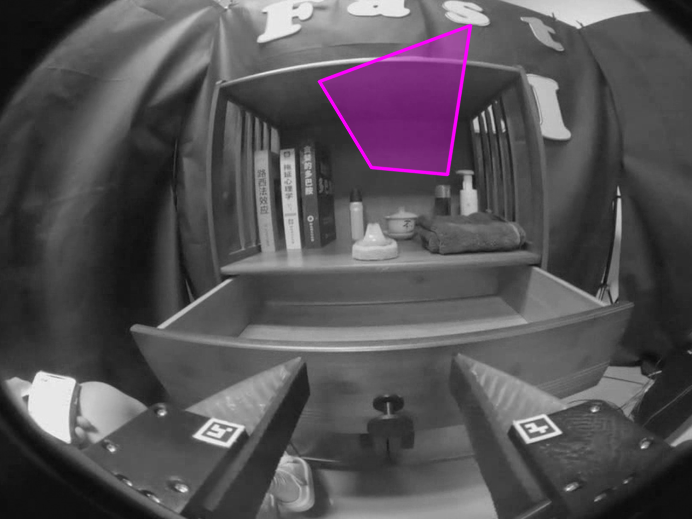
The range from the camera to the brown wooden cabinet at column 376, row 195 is 0.722m.
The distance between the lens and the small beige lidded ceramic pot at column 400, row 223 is 0.613m.
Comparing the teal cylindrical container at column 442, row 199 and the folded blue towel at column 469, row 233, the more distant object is the teal cylindrical container.
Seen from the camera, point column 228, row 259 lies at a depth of 0.462m.
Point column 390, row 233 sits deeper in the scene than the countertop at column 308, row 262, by 0.180m.
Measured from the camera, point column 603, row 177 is 0.644m away.
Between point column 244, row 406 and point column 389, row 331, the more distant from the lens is point column 389, row 331.
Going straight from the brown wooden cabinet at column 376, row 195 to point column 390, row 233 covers 0.154m.
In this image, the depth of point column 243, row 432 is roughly 0.073m.
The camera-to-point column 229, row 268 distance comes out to 0.435m.
